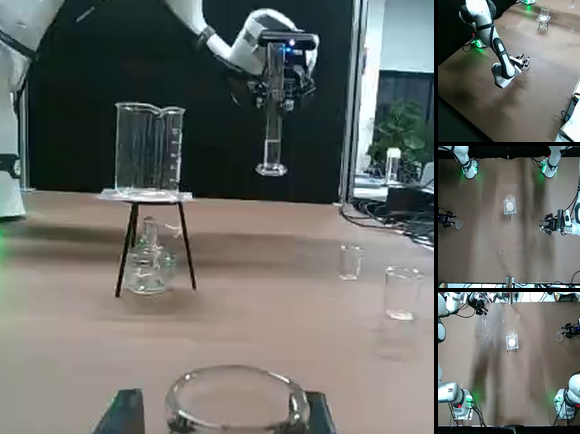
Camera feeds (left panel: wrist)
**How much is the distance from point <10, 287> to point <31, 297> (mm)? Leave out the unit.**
60

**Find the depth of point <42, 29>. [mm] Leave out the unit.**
1171

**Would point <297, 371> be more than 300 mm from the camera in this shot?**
yes

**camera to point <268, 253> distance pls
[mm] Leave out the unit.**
1001

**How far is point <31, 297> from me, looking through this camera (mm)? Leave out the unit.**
665

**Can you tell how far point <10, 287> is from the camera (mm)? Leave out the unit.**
707

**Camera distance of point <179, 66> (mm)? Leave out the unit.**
1806

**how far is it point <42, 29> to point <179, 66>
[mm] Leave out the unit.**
692

